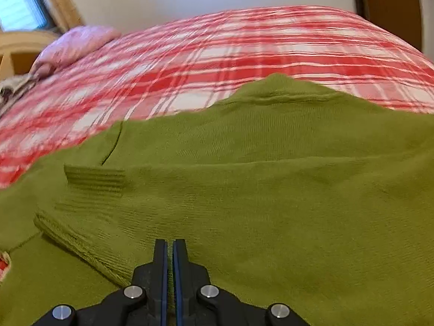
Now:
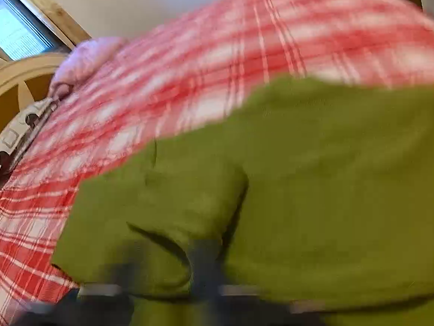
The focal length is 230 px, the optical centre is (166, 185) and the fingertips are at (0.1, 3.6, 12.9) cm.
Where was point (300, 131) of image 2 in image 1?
[294, 133]
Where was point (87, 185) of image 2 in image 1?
[37, 163]
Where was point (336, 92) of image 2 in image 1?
[338, 102]
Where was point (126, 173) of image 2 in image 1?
[81, 153]
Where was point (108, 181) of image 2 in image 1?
[57, 162]
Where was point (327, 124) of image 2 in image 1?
[324, 130]
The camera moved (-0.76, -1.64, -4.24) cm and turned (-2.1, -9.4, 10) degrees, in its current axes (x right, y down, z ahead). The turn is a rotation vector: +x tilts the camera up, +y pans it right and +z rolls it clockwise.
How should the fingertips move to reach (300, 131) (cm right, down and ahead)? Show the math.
In image 1: (294, 133)
Lens distortion: large, but it mostly cancels out here
Without the rotation = (294, 133) rotated by (2.1, 9.4, -10) degrees = (337, 90)
Parallax in y = 90 - 131 = -41 px
Pixels from centre = 90 - 185 = -95 px
Depth = (focal length * move down - pixels from centre * move ahead) / parallax = (230 * (-1.64) - (-95) * (-4.24)) / (-41) = (-377.2 - 402.8) / (-41) = -780 / (-41) = 19.0 cm
Right of the camera ≈ 12.9 cm
Down from the camera ≈ -5.2 cm
Offset = (right, down, depth) - fingertips = (12.9, -5.2, 19.0) - (0.1, 3.6, 12.9) = (12.8, -8.8, 6.1) cm
Is that point where the fingertips would close? no
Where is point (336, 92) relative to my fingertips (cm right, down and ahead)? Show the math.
In image 1: (338, 102)
Lens distortion: too large to triangulate
Depth by eye ≈ 17.1 cm
Right of the camera ≈ 17.3 cm
Down from the camera ≈ -9.5 cm
Offset = (right, down, depth) - fingertips = (17.3, -9.5, 17.1) - (0.1, 3.6, 12.9) = (17.2, -13.1, 4.2) cm
Is that point where the fingertips would close? no
